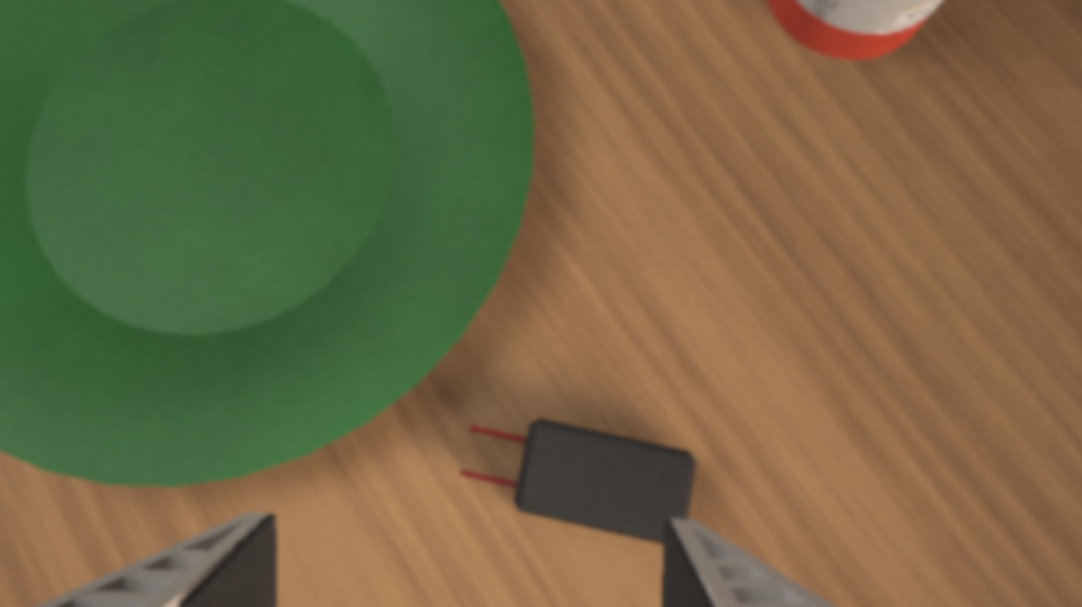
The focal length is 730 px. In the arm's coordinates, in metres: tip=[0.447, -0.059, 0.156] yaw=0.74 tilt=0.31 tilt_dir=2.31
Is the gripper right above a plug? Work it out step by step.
Plug: pixel (598, 479)
Spot straight below the gripper: (496, 524)
Error right in the picture: about 0.028 m
Error up in the picture: about 0.013 m
Picture right, in the arm's axes = (cos(yaw), sin(yaw)) = (cos(0.74), sin(0.74)) = (0.738, 0.674)
Picture up, in the arm's axes = (-sin(yaw), cos(yaw)) = (-0.674, 0.738)
Move = error right * picture right + error up * picture up = 0.028 * (0.738, 0.674) + 0.013 * (-0.674, 0.738) = (0.012, 0.028) m
Goal = tip + move = (0.447, -0.059) + (0.012, 0.028) = (0.459, -0.031) m
Length of the move = sqrt(0.012^2 + 0.028^2) = 0.030 m
Lined up (within 0.02 m)? 0.030 >= 0.02, so no
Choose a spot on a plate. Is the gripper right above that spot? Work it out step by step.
Plate: pixel (204, 168)
Spot straight below the gripper: (496, 524)
Error right in the picture: about -0.096 m
Error up in the picture: about 0.110 m
Picture right, in the arm's axes = (cos(yaw), sin(yaw)) = (cos(0.74), sin(0.74)) = (0.738, 0.674)
Picture up, in the arm's axes = (-sin(yaw), cos(yaw)) = (-0.674, 0.738)
Move = error right * picture right + error up * picture up = -0.096 * (0.738, 0.674) + 0.110 * (-0.674, 0.738) = (-0.145, 0.016) m
Goal = tip + move = (0.447, -0.059) + (-0.145, 0.016) = (0.302, -0.043) m
Length of the move = sqrt((-0.145)^2 + 0.016^2) = 0.146 m
Lined up (within 0.02 m)? 0.146 >= 0.02, so no
